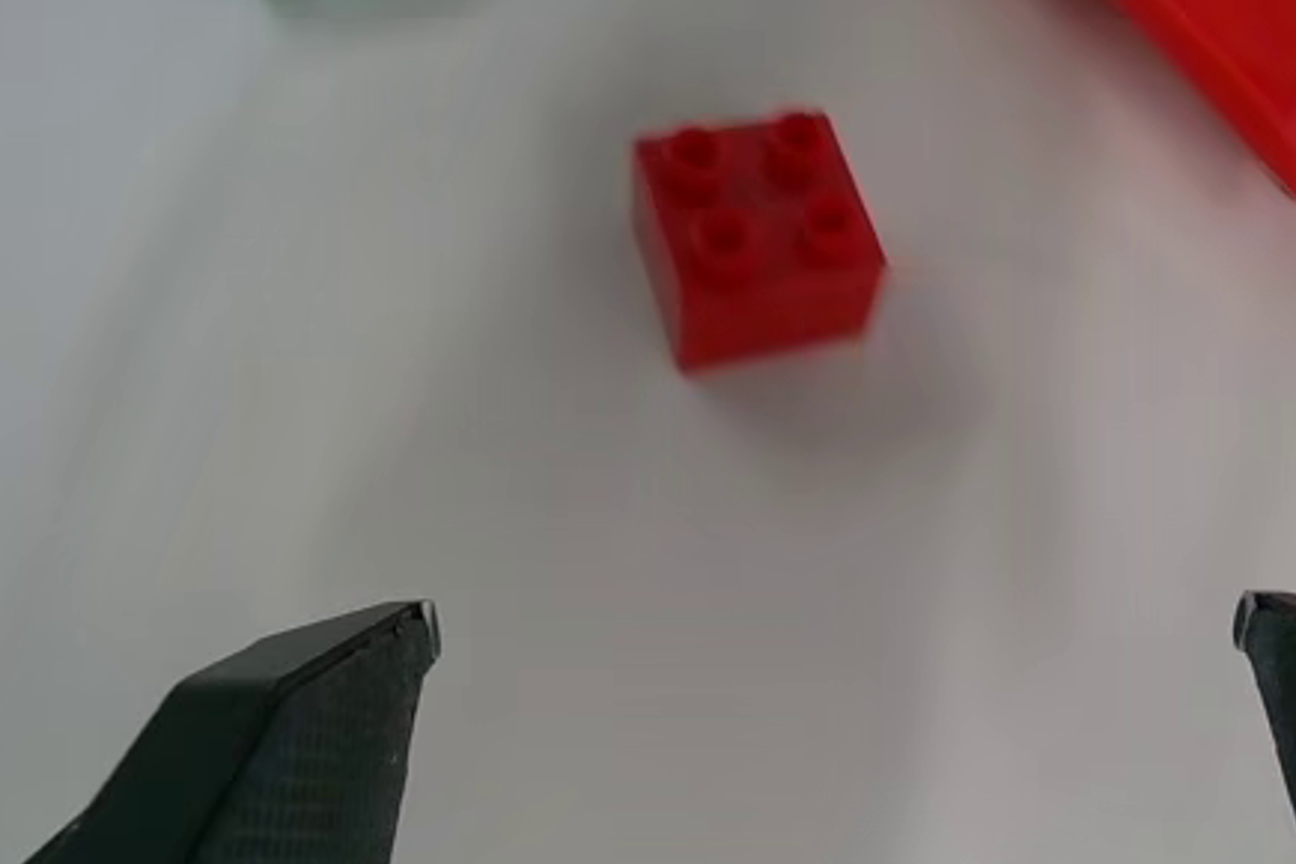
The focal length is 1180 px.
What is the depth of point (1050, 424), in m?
0.19
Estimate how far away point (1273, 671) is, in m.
0.10
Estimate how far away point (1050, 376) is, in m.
0.19
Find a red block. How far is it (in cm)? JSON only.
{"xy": [755, 233], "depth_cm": 16.6}
